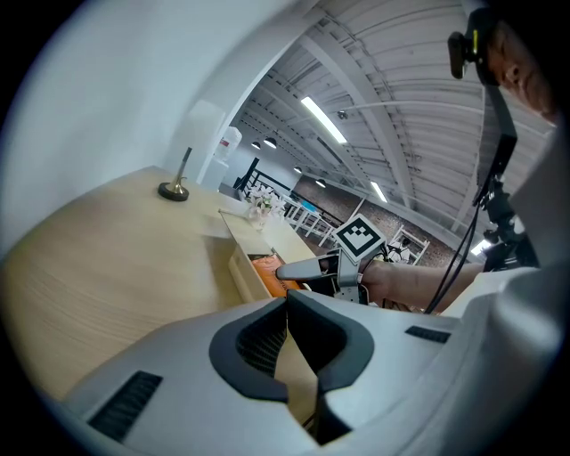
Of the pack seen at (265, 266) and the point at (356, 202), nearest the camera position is the pack seen at (265, 266).
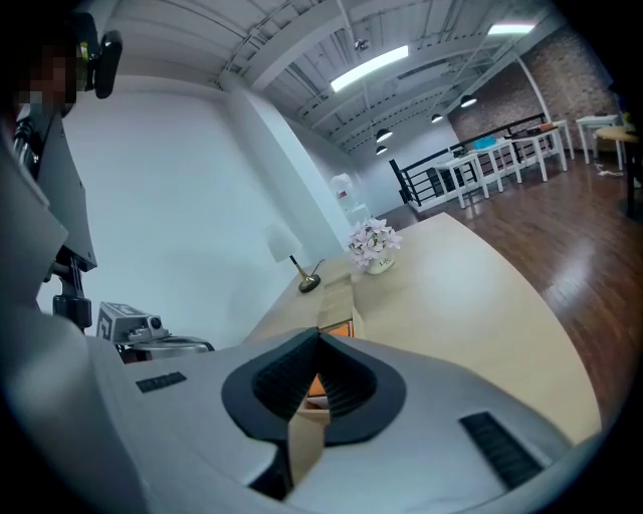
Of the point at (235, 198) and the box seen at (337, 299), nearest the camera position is the box seen at (337, 299).
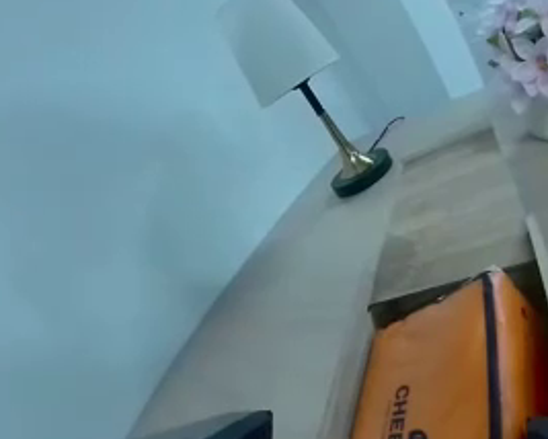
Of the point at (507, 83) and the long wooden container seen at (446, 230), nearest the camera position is the long wooden container seen at (446, 230).
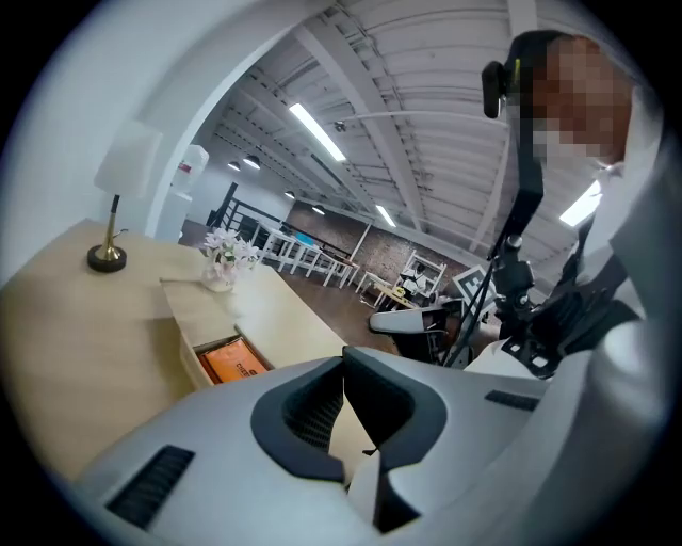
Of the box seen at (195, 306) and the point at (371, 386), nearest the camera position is the point at (371, 386).
